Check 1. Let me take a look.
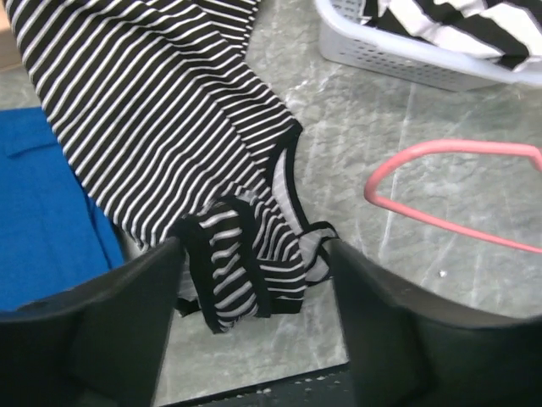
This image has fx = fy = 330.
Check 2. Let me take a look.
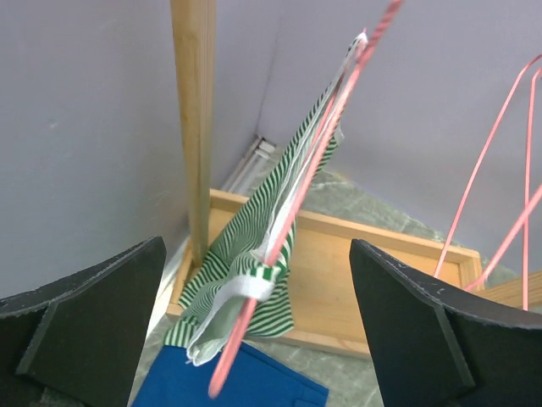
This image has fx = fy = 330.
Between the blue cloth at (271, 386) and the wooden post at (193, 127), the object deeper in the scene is the blue cloth.
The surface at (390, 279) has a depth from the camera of 9.9 centimeters.
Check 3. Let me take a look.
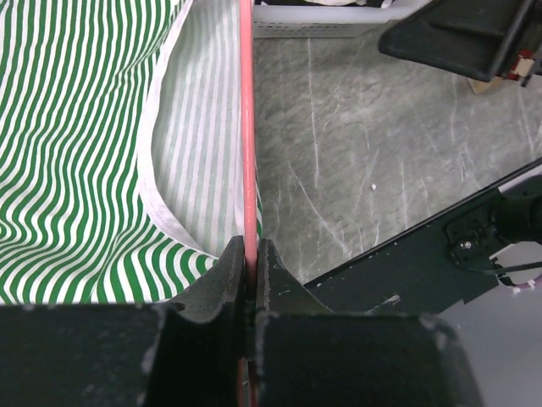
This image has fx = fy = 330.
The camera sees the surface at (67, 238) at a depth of 28.1 centimeters.
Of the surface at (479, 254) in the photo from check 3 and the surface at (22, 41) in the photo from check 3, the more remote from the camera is the surface at (479, 254) in the photo from check 3.
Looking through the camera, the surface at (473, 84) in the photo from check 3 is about 49.5 centimeters away.
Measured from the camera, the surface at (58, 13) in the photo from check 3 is 32.6 centimeters away.
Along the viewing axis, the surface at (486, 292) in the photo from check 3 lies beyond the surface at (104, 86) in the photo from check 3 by 16.1 centimeters.
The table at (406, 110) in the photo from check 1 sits 40.0 centimeters from the camera.
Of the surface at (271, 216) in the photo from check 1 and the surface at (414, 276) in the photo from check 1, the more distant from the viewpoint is the surface at (414, 276) in the photo from check 1.
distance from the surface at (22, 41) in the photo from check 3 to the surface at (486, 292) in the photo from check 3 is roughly 64.0 centimeters
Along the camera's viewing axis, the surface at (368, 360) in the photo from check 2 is 58.5 centimeters out.
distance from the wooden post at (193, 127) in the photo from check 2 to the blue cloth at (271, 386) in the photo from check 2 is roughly 42.6 centimeters
